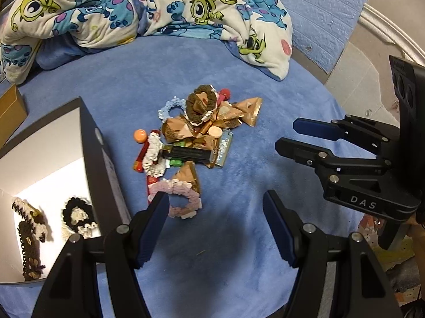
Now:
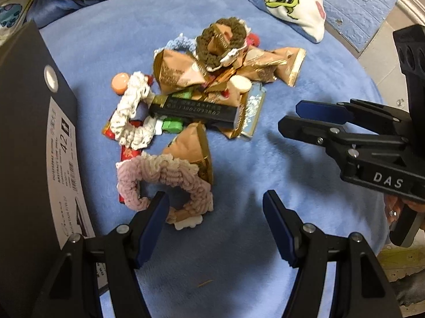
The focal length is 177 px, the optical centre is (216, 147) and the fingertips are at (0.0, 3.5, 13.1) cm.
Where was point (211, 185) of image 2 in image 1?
[199, 194]
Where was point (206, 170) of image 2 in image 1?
[196, 186]
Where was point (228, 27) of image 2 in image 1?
[205, 94]
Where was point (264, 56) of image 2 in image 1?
[230, 111]
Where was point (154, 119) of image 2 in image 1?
[164, 159]
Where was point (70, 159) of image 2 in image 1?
[117, 184]
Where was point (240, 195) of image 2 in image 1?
[218, 199]
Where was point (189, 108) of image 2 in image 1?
[185, 152]
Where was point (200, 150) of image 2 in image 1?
[192, 175]
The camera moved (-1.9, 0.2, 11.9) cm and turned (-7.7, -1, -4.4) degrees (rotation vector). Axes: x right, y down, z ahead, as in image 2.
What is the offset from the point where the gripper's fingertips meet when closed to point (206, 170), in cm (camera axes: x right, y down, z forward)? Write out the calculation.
In image 1: (196, 186)
Lens distortion: too large to triangulate
Estimated depth: about 13.1 cm
Right of the camera = (x - centre x) * depth / focal length = (206 - 216) * 13.1 / 177 = -0.7 cm
Down from the camera = (y - centre y) * depth / focal length = (170 - 147) * 13.1 / 177 = 1.7 cm
From the fingertips = (right, down, depth) - fingertips = (-0.7, 1.7, 13.1) - (0.0, 3.5, 13.1) = (-0.7, -1.8, 0.0) cm
Would closing now pinch that exact spot? maybe
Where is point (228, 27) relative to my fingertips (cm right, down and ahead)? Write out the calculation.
In image 1: (205, 94)
Lens distortion: too large to triangulate
Estimated depth: about 16.4 cm
Right of the camera: about 1.3 cm
Down from the camera: about -13.4 cm
From the fingertips = (right, down, depth) - fingertips = (1.3, -13.4, 16.4) - (0.0, 3.5, 13.1) = (1.3, -16.9, 3.3) cm
Would closing now pinch that exact spot? no
